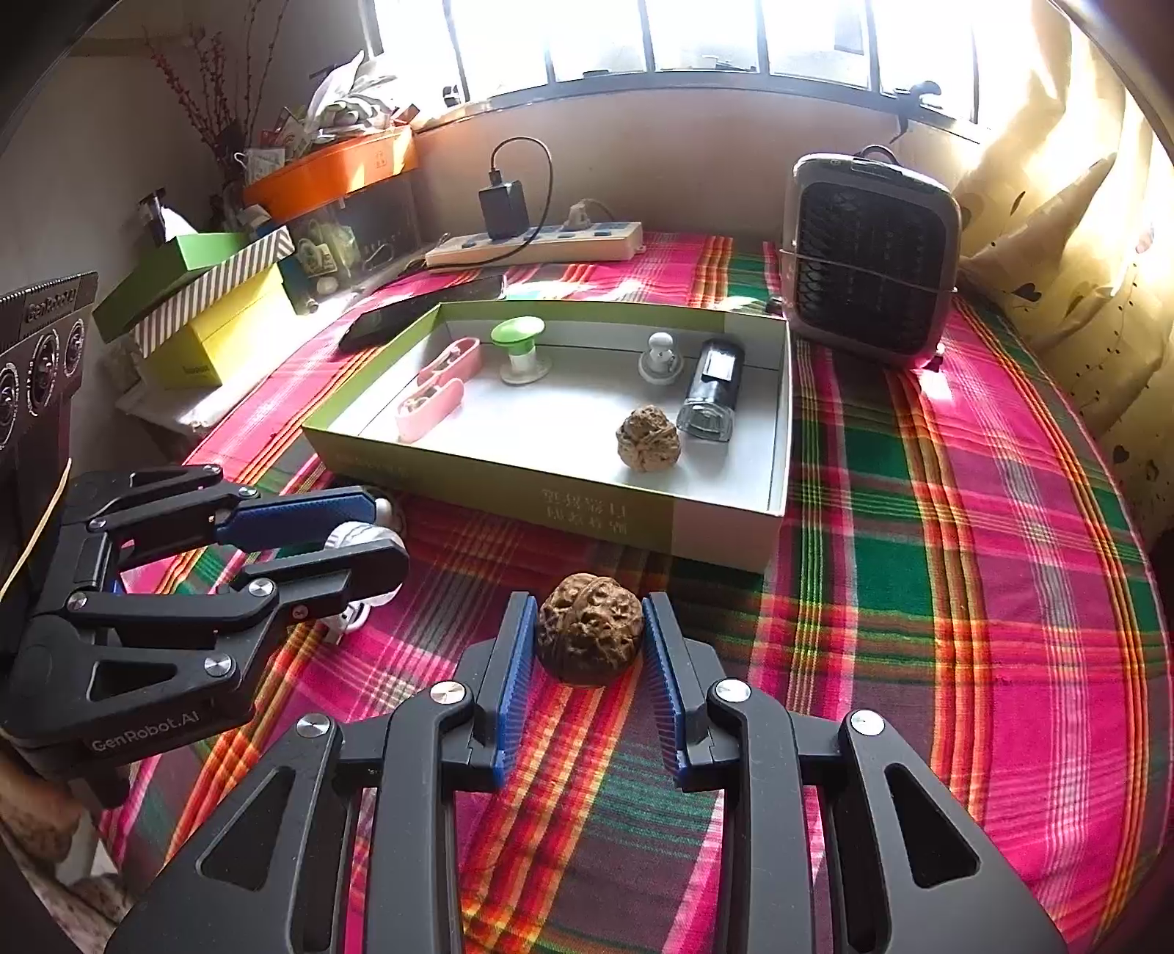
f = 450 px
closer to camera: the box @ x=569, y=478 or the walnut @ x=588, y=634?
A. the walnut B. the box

A

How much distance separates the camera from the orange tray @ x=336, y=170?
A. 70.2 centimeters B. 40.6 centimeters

B

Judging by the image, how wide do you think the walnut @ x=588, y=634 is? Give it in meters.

0.026 meters

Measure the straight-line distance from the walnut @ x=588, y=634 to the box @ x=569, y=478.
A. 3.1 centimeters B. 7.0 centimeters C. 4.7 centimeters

B

